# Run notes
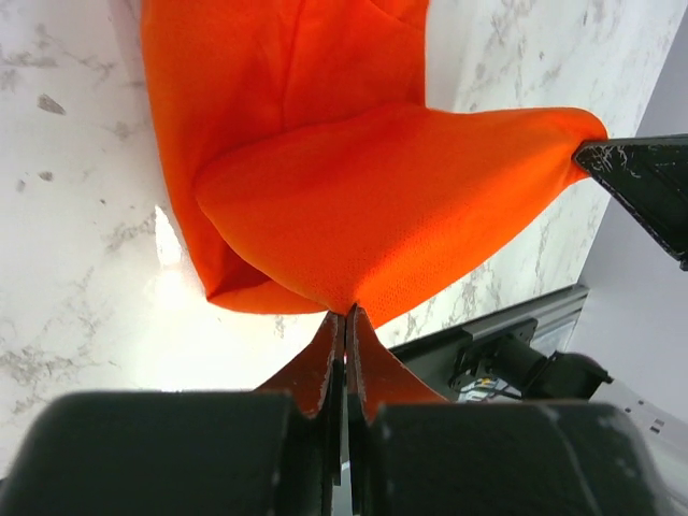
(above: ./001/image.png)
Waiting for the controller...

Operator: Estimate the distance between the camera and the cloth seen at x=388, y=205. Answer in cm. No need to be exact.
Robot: 18
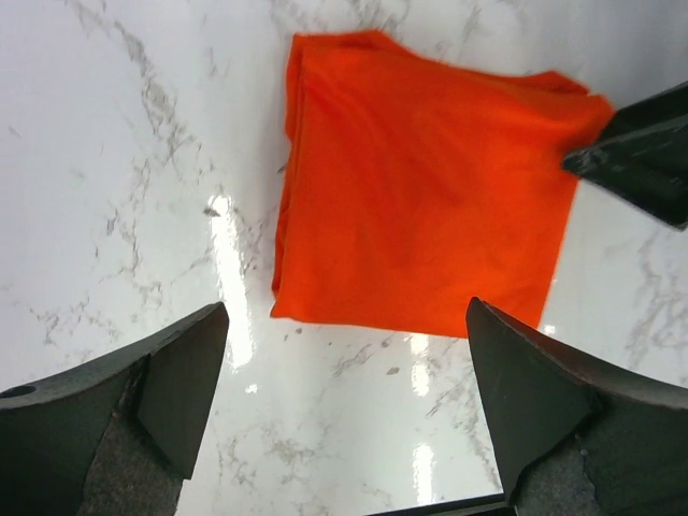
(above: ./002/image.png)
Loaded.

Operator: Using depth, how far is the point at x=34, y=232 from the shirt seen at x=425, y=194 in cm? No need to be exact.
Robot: 27
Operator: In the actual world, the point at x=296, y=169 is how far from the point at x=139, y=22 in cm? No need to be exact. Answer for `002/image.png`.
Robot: 14
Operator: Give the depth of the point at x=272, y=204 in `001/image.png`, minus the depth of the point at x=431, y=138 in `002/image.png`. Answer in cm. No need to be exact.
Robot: -9
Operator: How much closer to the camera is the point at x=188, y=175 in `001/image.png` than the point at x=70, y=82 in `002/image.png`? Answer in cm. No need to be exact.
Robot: 4
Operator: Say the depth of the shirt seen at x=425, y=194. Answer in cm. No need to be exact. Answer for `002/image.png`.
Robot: 29
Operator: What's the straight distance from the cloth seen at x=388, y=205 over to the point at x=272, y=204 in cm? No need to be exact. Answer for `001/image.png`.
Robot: 6
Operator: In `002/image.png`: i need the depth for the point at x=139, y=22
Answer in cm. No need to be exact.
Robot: 27
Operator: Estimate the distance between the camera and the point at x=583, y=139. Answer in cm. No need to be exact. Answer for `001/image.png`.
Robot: 24
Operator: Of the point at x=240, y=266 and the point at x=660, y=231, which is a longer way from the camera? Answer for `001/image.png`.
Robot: point at x=240, y=266
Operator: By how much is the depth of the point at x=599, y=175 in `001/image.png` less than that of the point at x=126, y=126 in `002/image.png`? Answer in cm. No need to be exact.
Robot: 4
